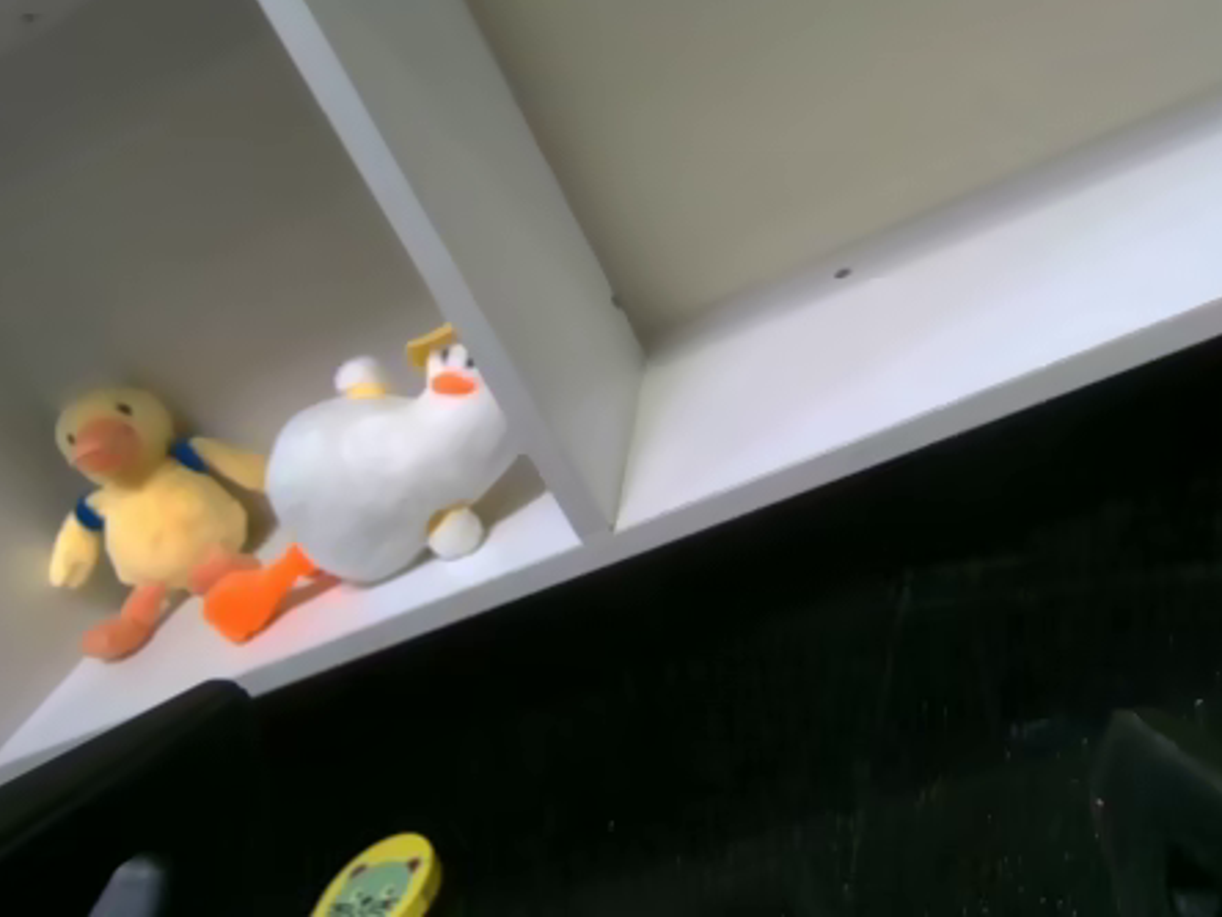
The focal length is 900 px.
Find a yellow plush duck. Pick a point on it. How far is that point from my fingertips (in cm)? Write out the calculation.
Where the fingertips would meet: pixel (691, 707), depth ~ 9.9 cm
Yellow plush duck: pixel (163, 516), depth ~ 44.3 cm
Forward = object depth - fingertip depth = 44.3 - 9.9 = 34.4 cm
Right of the fingertips ~ -26.0 cm
Down from the fingertips ~ 1.2 cm
Straight-line distance = sqrt(forward**2 + right**2 + down**2) = sqrt(34.4**2 + (-26.0)**2 + 1.2**2) = 43.1 cm
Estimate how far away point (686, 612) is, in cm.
41.9
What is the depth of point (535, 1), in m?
0.423
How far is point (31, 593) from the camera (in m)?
0.440
